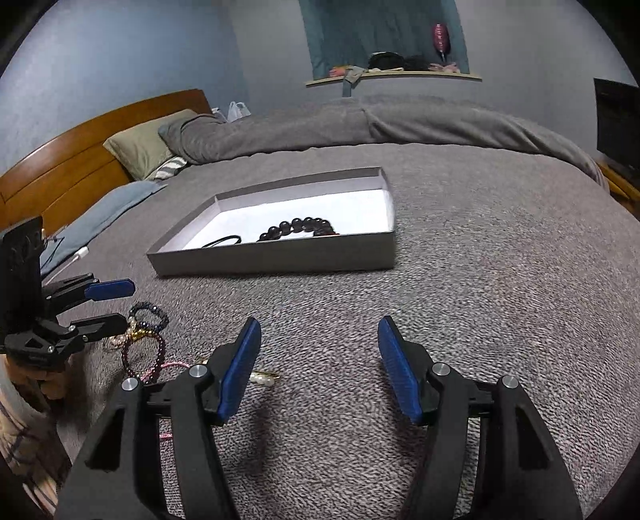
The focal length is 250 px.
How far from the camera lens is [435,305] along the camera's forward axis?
0.156m

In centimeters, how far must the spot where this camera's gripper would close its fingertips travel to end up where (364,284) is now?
7.5

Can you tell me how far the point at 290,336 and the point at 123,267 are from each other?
1.227ft

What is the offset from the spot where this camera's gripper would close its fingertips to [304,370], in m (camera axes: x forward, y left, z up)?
(0.009, 0.009, -0.028)

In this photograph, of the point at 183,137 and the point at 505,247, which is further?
the point at 183,137

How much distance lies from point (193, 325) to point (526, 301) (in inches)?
10.56

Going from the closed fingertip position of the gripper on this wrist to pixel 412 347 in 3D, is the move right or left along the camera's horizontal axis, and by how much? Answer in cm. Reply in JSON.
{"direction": "right", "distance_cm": 3.7}

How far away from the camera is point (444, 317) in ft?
0.480

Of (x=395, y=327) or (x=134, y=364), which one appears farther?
(x=134, y=364)

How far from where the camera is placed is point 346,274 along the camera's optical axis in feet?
0.689

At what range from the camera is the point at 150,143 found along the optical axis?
3.278ft

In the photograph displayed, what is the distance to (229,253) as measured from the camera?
0.740ft

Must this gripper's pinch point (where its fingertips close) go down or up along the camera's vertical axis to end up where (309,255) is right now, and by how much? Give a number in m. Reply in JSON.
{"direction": "up", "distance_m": 0.042}

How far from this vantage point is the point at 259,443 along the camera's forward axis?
0.350 ft

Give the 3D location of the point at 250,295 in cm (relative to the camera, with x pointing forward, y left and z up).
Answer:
(20.5, 5.8, -2.9)

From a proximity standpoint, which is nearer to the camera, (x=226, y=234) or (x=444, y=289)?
(x=444, y=289)

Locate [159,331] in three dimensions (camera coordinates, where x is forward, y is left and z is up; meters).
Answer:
(0.189, 0.147, -0.064)

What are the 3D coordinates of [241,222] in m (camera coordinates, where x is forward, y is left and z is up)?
(0.358, 0.114, 0.060)

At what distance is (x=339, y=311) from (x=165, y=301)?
18.7 cm

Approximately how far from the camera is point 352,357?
140mm

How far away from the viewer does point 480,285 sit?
6.24 inches

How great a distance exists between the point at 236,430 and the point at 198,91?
2.195 meters

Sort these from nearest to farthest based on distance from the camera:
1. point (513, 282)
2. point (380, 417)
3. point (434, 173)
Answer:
point (380, 417)
point (513, 282)
point (434, 173)

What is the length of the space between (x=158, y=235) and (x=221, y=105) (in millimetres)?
2000

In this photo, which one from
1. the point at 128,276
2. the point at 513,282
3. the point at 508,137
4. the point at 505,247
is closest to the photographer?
the point at 513,282

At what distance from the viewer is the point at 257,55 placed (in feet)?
5.852

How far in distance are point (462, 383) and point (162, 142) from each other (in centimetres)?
150.8
